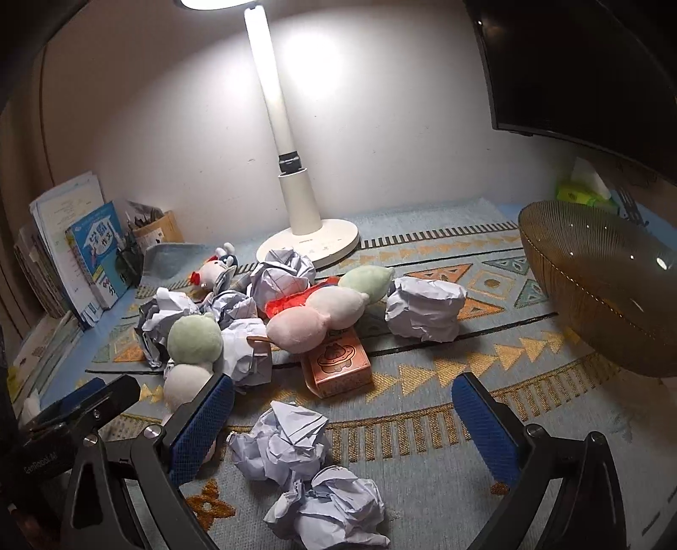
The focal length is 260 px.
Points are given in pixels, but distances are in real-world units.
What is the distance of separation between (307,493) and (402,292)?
0.15 meters

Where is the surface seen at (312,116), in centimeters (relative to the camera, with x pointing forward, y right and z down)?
(35.2, -4.9, -30.5)

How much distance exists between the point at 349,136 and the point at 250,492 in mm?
473

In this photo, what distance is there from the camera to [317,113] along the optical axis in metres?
0.35

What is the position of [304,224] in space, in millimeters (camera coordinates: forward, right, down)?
(392, -57, -118)

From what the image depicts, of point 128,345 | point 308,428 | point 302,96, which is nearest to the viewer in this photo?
point 308,428

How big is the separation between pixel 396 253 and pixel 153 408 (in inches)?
13.20

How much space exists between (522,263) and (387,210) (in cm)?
25.9

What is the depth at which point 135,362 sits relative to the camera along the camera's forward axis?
0.816 feet

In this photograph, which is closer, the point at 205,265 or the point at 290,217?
the point at 205,265

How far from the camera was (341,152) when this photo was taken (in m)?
0.39

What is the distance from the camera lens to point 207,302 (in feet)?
0.77

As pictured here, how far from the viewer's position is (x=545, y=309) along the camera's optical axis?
0.20m

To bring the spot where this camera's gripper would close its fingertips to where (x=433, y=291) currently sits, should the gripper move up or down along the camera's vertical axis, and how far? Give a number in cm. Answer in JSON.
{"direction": "up", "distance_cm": 4.3}

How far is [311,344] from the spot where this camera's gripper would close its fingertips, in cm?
5.0

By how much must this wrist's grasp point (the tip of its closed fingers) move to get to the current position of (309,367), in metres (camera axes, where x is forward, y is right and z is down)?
(0.055, -0.024, 0.012)

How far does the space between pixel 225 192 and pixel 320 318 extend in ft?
1.25

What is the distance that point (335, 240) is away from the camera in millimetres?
357

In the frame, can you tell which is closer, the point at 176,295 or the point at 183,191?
the point at 176,295

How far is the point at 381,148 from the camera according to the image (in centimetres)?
38.5

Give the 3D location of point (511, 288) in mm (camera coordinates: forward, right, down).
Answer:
(232, 178, -13)

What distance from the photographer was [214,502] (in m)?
0.12

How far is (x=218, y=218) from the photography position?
0.45m

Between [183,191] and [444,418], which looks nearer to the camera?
[444,418]

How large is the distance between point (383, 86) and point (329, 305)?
0.39 m

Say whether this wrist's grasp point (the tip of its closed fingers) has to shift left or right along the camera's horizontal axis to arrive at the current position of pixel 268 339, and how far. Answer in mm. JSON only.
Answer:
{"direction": "left", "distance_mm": 54}

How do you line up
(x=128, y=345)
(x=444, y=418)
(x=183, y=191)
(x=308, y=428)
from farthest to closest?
(x=183, y=191) > (x=128, y=345) > (x=444, y=418) > (x=308, y=428)
